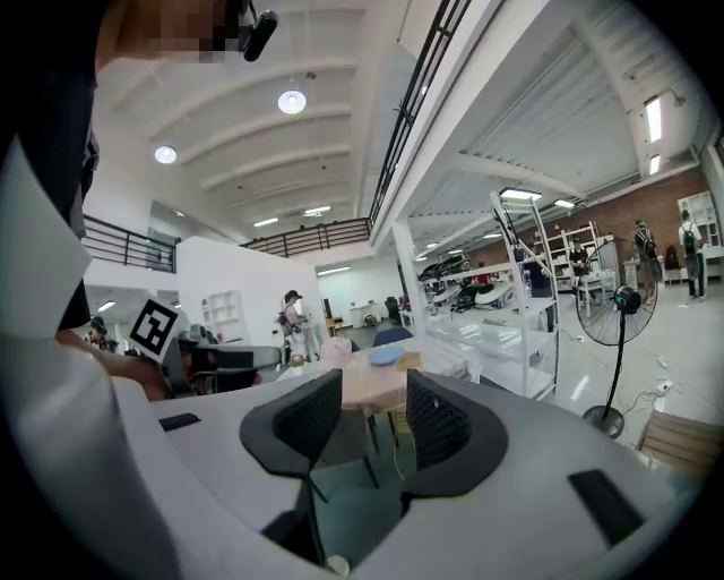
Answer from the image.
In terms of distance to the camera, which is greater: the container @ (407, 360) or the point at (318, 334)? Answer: The point at (318, 334)
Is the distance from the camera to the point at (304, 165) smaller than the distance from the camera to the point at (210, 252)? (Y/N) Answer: N
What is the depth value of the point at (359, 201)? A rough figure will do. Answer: 6.7 meters
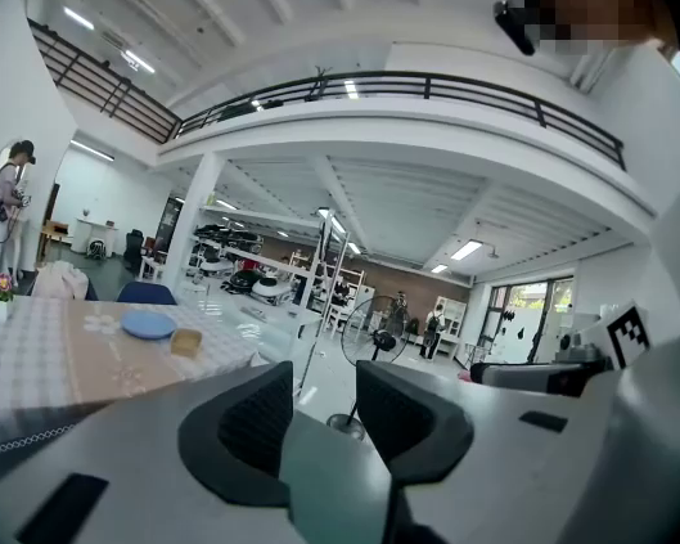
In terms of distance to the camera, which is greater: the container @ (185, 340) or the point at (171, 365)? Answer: The container @ (185, 340)
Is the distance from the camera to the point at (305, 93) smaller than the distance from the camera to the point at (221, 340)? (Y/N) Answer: N
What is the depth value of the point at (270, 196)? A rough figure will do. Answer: 4.1 meters
